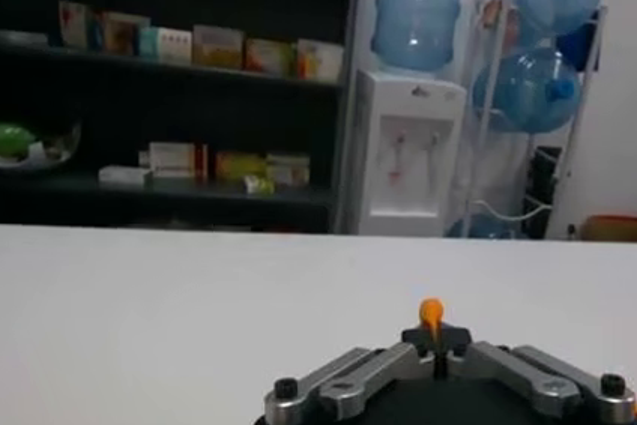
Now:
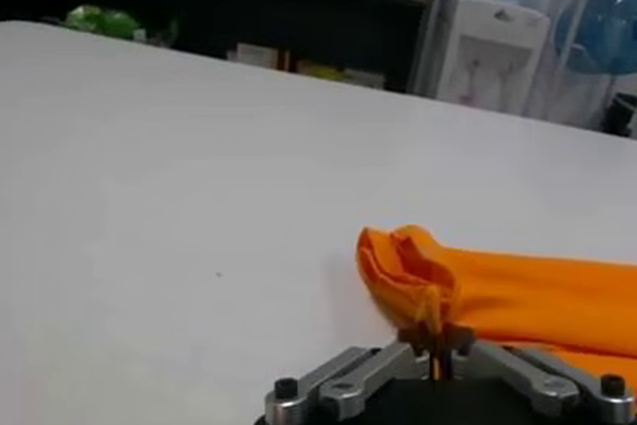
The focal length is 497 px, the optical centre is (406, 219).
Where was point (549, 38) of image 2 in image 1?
[467, 107]
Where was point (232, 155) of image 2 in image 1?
[135, 406]
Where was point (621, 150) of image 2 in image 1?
[563, 264]
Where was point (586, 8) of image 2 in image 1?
[499, 75]
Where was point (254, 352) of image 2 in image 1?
out of view
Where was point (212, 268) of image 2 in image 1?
out of view
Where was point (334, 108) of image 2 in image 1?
[256, 281]
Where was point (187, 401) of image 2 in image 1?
out of view
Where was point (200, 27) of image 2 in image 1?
[106, 130]
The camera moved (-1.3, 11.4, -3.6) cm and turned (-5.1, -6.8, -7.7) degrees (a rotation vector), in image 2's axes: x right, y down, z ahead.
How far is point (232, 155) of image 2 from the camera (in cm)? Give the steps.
Match in image 1: (135, 406)
Lens distortion: small
With the camera's turn undone = (135, 406) rotated by (5.1, 6.8, 7.7) degrees = (195, 317)
Disparity in y = 317 - 155 = 162 px
Pixels from centre = 317 - 219 = 98 px
Depth = (focal length * move down - pixels from centre * move ahead) / disparity = (497 * 11.4 - 98 * (-3.6)) / 162 = (5665.8 - (-352.8)) / 162 = 6018.6 / 162 = 37.2 cm
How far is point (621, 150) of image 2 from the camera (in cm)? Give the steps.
Match in image 1: (563, 264)
Lens distortion: small
With the camera's turn undone = (563, 264) rotated by (5.1, 6.8, 7.7) degrees = (624, 246)
Disparity in y = 246 - 150 = 96 px
Pixels from centre = 246 - 219 = 27 px
Depth = (focal length * move down - pixels from centre * move ahead) / disparity = (497 * 11.4 - 27 * (-3.6)) / 96 = (5665.8 - (-97.2)) / 96 = 5763 / 96 = 60.0 cm
